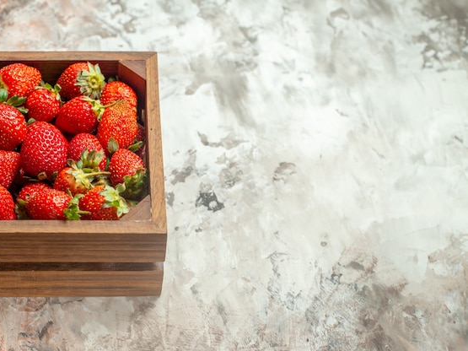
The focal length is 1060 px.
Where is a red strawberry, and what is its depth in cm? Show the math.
Location: (43, 150)
Opposite edges: (40, 177), (46, 122)
Span in pixels = sqrt((46 - 40)^2 + (177 - 122)^2) = 55 px
Actual span: about 3.9 cm
Distance = focal length * actual span / span in pixels = 1060 * 3.9 / 55 = 75.2 cm
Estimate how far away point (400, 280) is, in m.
0.83
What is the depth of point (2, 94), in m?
0.77
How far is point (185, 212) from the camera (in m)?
0.86
